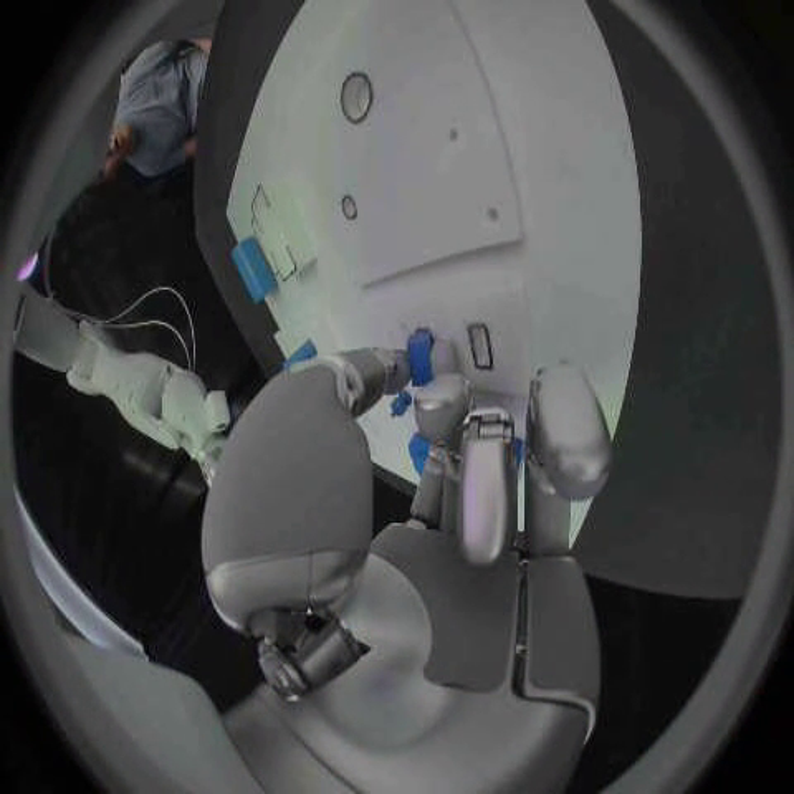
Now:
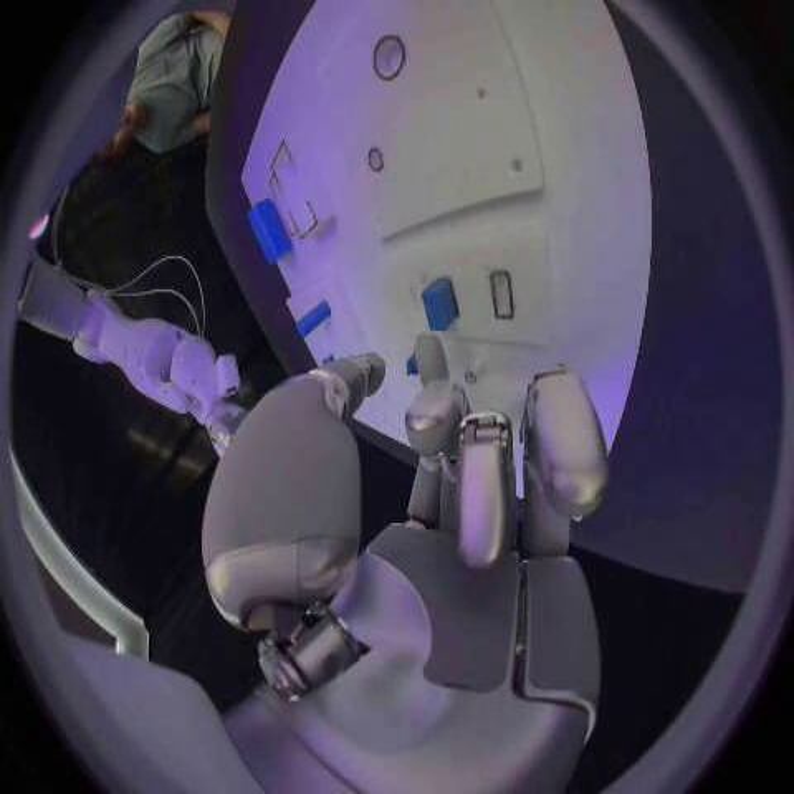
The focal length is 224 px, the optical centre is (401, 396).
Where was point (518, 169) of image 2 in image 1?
[494, 219]
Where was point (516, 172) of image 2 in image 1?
[492, 222]
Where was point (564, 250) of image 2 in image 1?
[544, 300]
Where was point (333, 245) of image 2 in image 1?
[315, 288]
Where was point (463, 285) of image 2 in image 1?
[443, 336]
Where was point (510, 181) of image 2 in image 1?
[485, 231]
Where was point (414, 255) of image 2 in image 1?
[392, 304]
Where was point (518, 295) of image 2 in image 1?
[497, 346]
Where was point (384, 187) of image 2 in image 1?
[360, 236]
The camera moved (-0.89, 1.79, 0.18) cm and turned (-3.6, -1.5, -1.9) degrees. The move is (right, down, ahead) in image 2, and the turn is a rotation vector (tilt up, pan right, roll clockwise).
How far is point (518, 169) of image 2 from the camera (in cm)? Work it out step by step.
Match in image 1: (494, 219)
Lens distortion: too large to triangulate
Depth by eye ≈ 7.2 cm
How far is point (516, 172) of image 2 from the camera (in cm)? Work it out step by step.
Match in image 1: (492, 222)
Lens distortion: too large to triangulate
Depth by eye ≈ 7.3 cm
